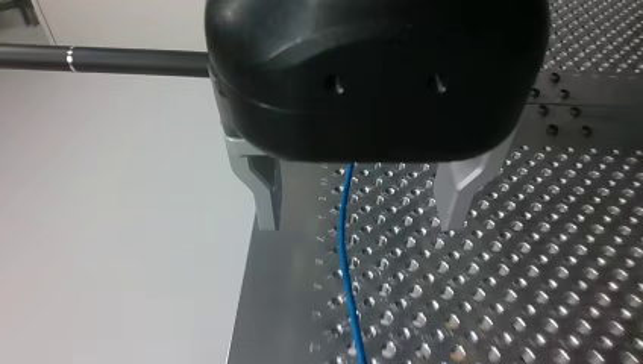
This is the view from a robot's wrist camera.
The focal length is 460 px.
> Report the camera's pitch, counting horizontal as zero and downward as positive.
About 43 degrees
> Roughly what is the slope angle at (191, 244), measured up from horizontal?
About 0 degrees
